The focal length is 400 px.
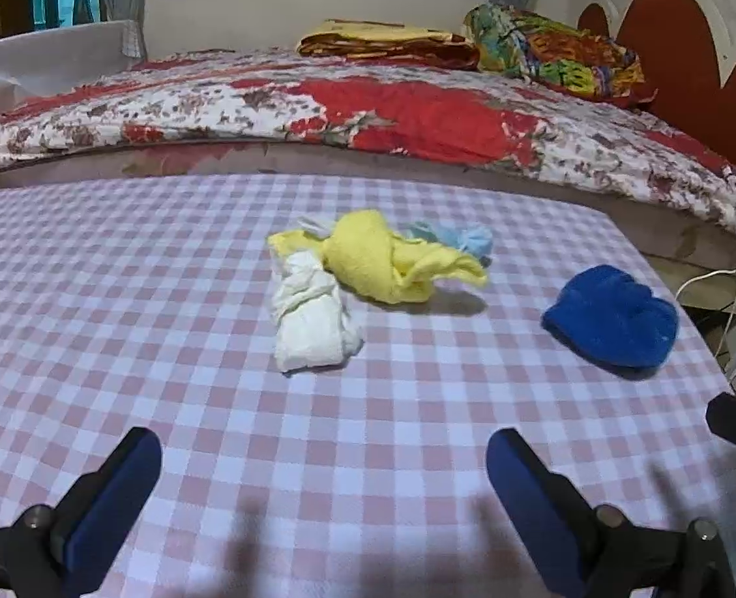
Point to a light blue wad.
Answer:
(463, 239)

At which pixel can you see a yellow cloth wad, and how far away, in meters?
(384, 259), 0.256 meters

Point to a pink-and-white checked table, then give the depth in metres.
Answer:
(72, 330), 0.231 metres

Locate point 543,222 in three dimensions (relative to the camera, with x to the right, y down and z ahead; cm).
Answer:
(19.6, -8.5, 41.0)

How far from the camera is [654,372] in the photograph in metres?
0.242

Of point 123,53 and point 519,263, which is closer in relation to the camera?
point 519,263

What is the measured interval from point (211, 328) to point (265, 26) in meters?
1.962

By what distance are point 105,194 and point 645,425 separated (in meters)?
0.582

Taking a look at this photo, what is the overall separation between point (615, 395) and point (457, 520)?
0.144 m

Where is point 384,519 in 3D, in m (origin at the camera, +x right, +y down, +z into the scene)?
(0.010, 0.099, 0.162)

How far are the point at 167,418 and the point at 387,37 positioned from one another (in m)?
1.099

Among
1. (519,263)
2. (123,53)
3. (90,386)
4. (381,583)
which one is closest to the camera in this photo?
(381,583)

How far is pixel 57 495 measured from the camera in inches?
5.49

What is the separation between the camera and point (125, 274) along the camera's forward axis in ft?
0.944

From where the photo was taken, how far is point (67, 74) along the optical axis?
0.877 m

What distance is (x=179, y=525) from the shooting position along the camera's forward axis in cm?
14.6

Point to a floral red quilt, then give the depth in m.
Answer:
[397, 122], 0.467 m

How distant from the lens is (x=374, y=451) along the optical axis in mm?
191

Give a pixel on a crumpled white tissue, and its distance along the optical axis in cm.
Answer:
[309, 317], 22.7 cm

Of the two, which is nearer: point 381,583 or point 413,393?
point 381,583

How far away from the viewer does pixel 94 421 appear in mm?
179

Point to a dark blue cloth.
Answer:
(613, 321)

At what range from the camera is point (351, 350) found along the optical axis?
23.9 cm
